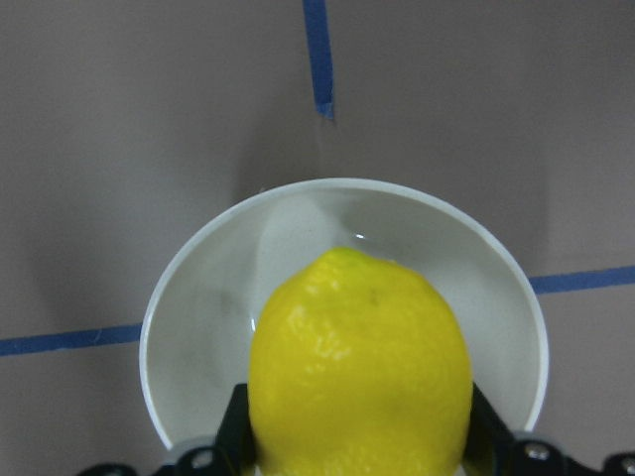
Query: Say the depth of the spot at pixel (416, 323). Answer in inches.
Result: 5.3 inches from the camera.
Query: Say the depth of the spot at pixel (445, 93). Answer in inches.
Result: 8.3 inches from the camera.
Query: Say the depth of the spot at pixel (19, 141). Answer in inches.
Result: 8.7 inches from the camera.
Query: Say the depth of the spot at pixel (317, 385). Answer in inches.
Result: 5.1 inches from the camera.
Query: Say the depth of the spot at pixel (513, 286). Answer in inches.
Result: 6.4 inches from the camera.
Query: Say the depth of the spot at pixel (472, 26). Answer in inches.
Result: 7.9 inches from the camera.
